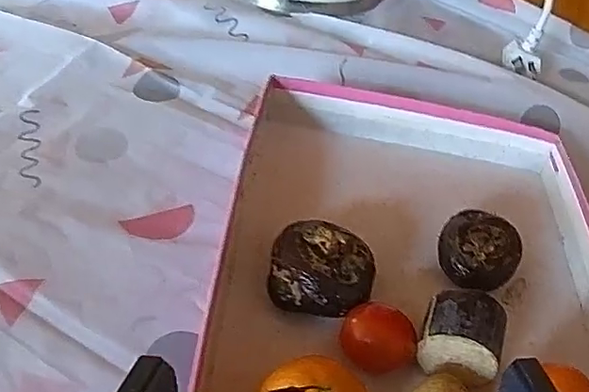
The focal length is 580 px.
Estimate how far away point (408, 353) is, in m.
0.229
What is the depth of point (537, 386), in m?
0.095
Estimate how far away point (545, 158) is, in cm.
35.6
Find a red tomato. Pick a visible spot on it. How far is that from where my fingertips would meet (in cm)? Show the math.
Where the fingertips would meet: at (334, 362), depth ≈ 13.1 cm
Red tomato: at (379, 338), depth ≈ 22.7 cm
Ahead = object depth − fingertip depth = 22.7 − 13.1 = 9.6 cm
Right of the fingertips ≈ 1.8 cm
Down from the fingertips ≈ 1.6 cm
Distance = √(ahead² + right² + down²) = √(9.6² + 1.8² + 1.6²) = 9.9 cm
